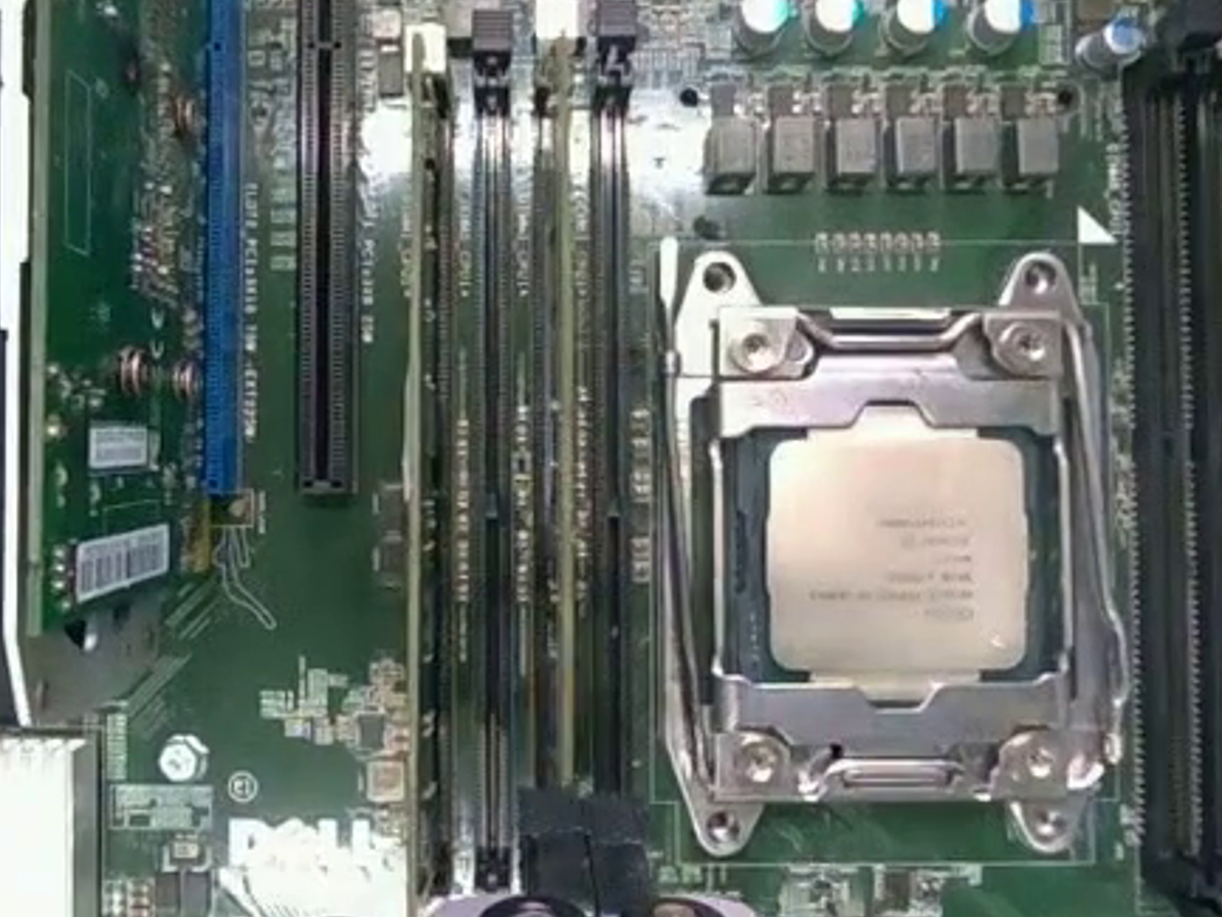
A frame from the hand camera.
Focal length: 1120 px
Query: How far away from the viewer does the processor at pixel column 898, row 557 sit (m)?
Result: Approximately 0.186 metres.
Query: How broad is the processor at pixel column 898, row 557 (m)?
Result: Just about 0.044 metres.
